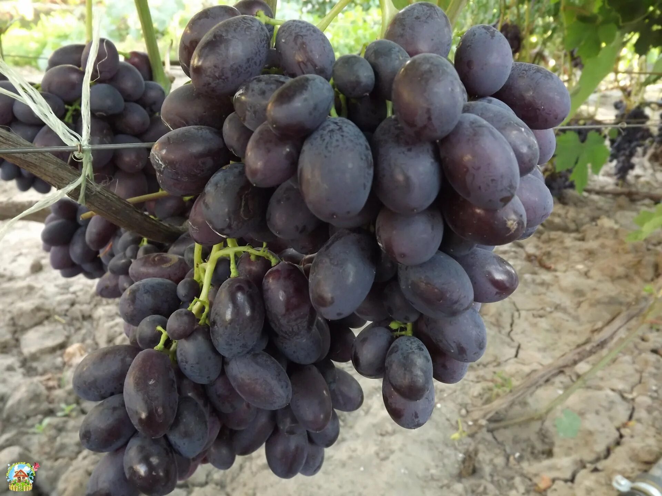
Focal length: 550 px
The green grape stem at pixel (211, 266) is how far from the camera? 20.7 cm
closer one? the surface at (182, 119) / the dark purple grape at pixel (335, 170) the dark purple grape at pixel (335, 170)
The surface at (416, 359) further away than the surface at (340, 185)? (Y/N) Y
